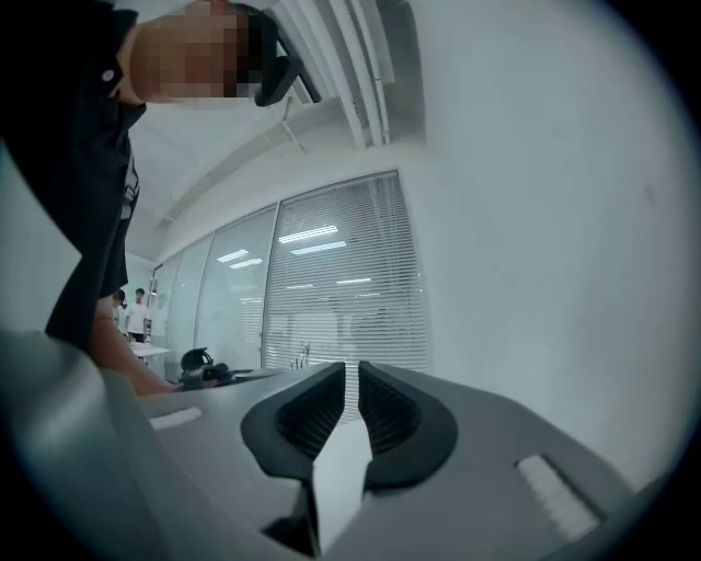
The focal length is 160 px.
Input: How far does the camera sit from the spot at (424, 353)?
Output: 733 millimetres
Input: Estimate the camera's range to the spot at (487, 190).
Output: 479 millimetres
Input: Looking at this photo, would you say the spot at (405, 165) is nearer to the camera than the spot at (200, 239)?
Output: Yes
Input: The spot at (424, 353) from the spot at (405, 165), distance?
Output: 1233 millimetres
